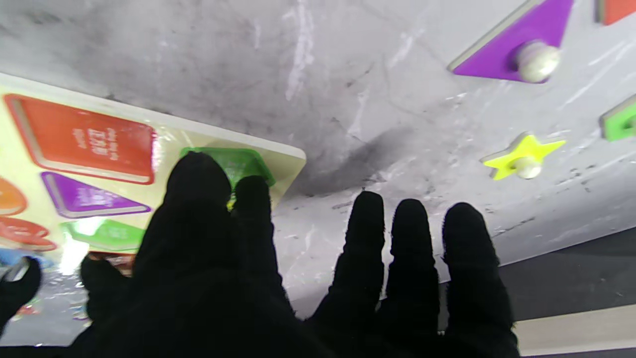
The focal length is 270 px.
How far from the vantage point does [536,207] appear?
0.214m

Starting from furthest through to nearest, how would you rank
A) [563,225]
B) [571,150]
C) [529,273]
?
1. [529,273]
2. [563,225]
3. [571,150]

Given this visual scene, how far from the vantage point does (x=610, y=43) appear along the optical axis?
0.103 meters

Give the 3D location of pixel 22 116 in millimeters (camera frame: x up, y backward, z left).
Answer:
(22, -102, 114)

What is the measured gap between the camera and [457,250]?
0.112 meters

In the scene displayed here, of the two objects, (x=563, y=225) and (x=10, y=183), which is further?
(x=563, y=225)

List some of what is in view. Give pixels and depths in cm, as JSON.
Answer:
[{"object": "yellow star", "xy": [521, 156], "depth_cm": 15.5}, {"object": "purple triangle", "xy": [517, 47], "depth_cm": 10.1}]

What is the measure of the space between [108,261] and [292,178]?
0.579ft

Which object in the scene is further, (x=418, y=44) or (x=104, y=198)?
(x=104, y=198)

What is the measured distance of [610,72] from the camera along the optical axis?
11.4cm

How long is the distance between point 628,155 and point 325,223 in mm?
200

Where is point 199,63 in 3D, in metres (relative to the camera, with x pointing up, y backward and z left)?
(0.039, -0.094, 0.042)

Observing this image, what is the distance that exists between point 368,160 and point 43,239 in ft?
0.718

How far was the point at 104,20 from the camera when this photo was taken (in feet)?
0.260

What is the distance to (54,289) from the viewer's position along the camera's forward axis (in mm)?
258

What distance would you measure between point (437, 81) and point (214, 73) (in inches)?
3.44

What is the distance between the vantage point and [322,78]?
10.4 centimetres

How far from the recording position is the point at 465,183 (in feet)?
0.576
